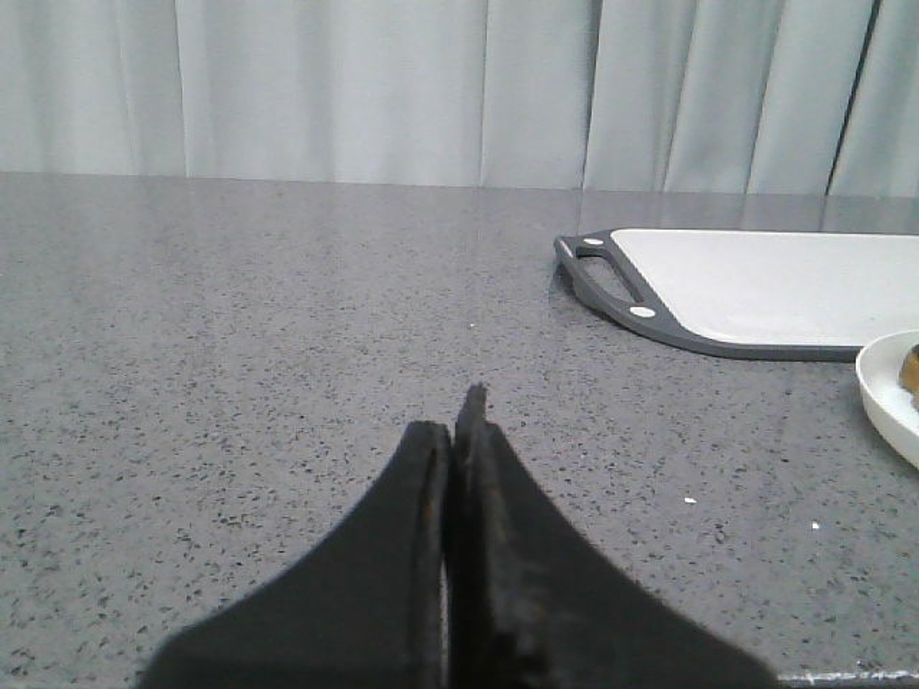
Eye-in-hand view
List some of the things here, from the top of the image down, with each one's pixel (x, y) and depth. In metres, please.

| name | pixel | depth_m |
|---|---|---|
| white cutting board | [734, 287] | 0.481 |
| white plate | [888, 405] | 0.335 |

